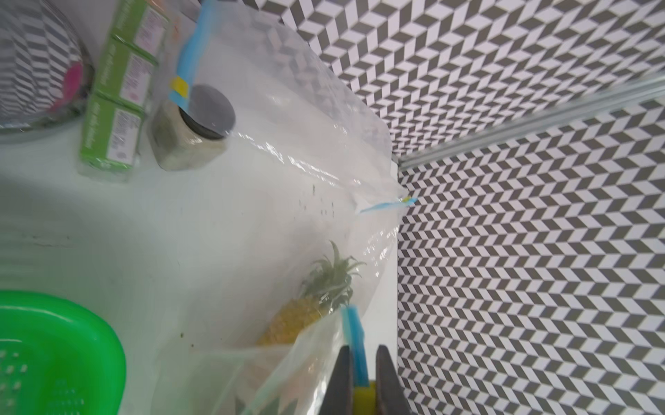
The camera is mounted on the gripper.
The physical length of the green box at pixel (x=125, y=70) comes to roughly 0.048 m.
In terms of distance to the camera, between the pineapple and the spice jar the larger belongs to the pineapple.
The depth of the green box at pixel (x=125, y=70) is 0.204 m.
